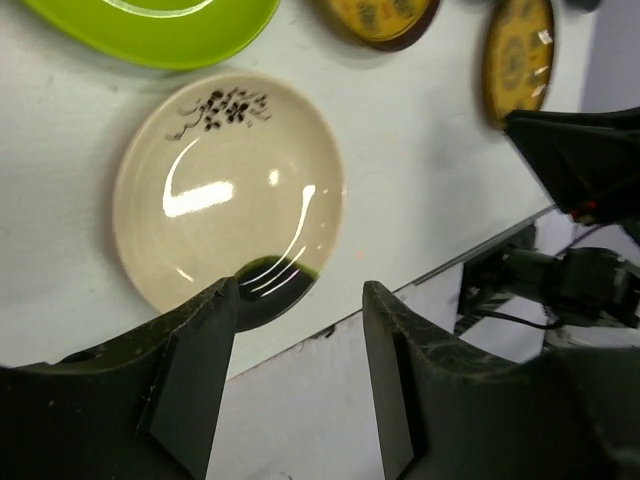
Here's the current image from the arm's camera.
Operator: Please report the distance between the lens and the point at column 397, row 78. (Unit: inches) No need to be exact. Just the number.
Robot: 12
Operator: How far away does the point at column 399, row 140 sit from the point where this was shot (inches)? No need to be exact. Just the number.
Robot: 13
Operator: What is the distance between the camera and the point at column 537, row 132 (inches)? No need to be exact. Just the number.
Robot: 11
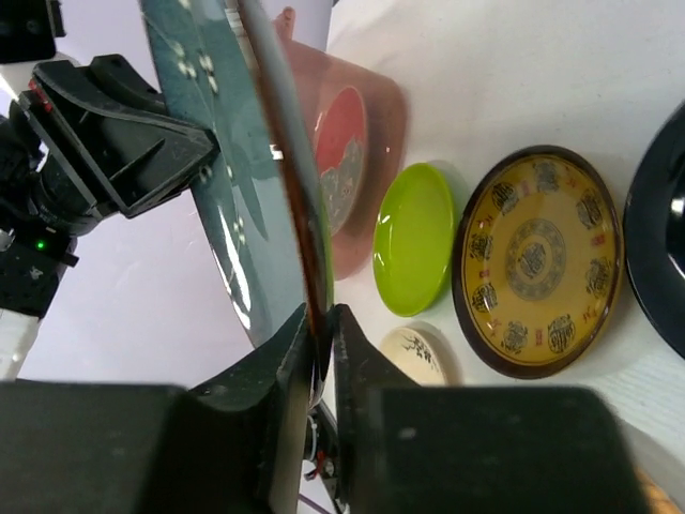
Operator: Please report the distance between the lens and the point at column 520, row 378. (Unit: inches) No need to be exact. Just the number.
Robot: 10
Operator: How far away does the point at column 24, row 282 sit from the point where this was shot (inches)? No need to be exact. Just the number.
Robot: 13
Operator: What is the distance between the camera and the point at column 658, row 212 (inches)? No need to be exact. Just the number.
Robot: 8
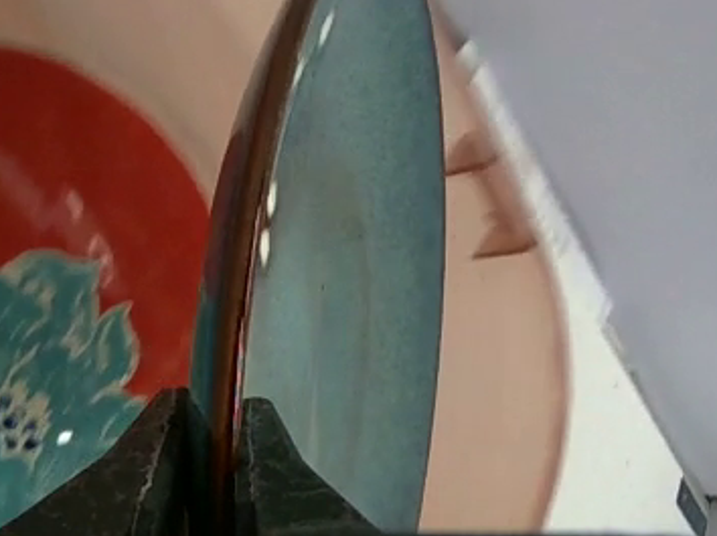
Operator: Please report the distance between the lens and the point at column 148, row 21. (Unit: inches) No need to be exact. Just the number.
Robot: 15
Operator: How far away does the point at column 472, row 395 sit from the point where this was shot (inches)? No need to be exact. Just the number.
Robot: 14
Operator: What is the distance between the camera and the point at column 468, row 162 (inches)? No need to be exact. Just the number.
Robot: 13
